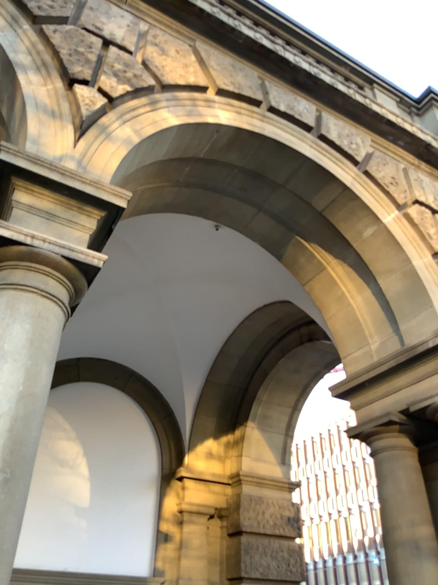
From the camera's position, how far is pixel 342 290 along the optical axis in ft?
14.2

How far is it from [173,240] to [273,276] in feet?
3.52

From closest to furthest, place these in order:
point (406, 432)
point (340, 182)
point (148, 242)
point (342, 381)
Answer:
point (406, 432)
point (340, 182)
point (342, 381)
point (148, 242)

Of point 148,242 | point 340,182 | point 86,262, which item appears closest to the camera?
point 86,262

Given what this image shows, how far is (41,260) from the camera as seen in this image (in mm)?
2082

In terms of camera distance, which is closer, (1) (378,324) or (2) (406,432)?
(2) (406,432)

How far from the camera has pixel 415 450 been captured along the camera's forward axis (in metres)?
3.55

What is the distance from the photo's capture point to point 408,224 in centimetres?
394

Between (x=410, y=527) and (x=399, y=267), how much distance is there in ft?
6.18

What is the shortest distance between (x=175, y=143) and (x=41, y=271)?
166 centimetres

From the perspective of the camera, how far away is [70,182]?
226cm

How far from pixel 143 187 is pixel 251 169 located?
0.92 metres

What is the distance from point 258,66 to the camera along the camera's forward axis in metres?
3.98

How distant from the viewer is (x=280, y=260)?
4.67 metres

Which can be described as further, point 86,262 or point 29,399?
point 86,262

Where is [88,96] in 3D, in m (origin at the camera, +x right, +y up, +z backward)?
(-0.73, 1.08, -2.75)

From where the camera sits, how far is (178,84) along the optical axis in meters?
3.32

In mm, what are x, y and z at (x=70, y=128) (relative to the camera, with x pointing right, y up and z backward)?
(-783, 841, -2568)

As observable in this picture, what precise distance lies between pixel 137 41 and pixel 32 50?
0.76m

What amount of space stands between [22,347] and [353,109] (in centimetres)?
363

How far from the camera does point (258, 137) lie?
3.67m

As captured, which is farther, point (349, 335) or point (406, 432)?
point (349, 335)

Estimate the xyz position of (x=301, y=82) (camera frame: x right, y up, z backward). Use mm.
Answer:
(705, 1731, -4102)
